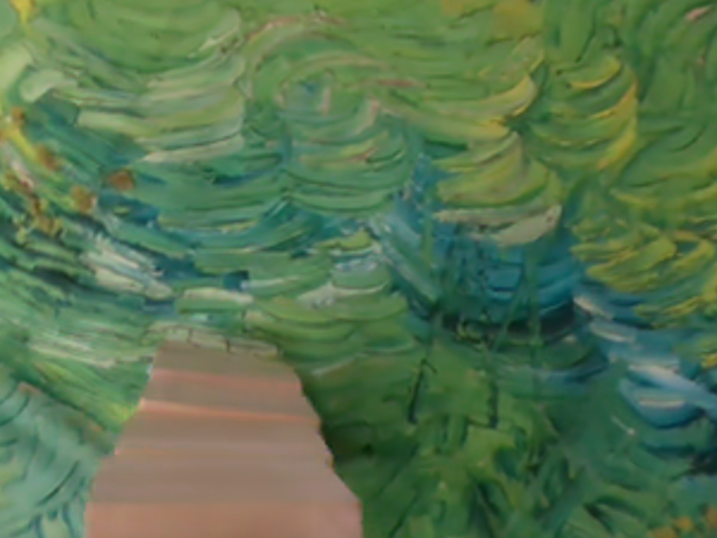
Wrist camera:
- Give me the range from the camera to point (660,170).
A. 55 cm
B. 98 cm
- A
- Find the distance between point (589,302) and point (433,422).
A. 19 cm
B. 10 cm
C. 5 cm
- B
- Tell me how far it is between point (464,182) and point (10,84).
A. 23 cm
B. 44 cm
- A
- Is point (589,302) less than 40 cm out from the lens?
A. No
B. Yes
- A
- How long would a straight line from point (615,175) to point (80,120) be?
A. 16 cm
B. 26 cm
C. 42 cm
- B
